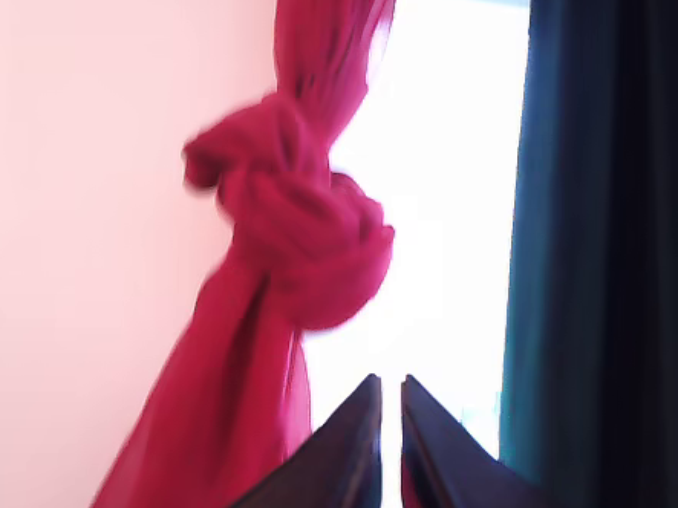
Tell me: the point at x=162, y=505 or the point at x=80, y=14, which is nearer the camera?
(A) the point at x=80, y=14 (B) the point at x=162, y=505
(B)
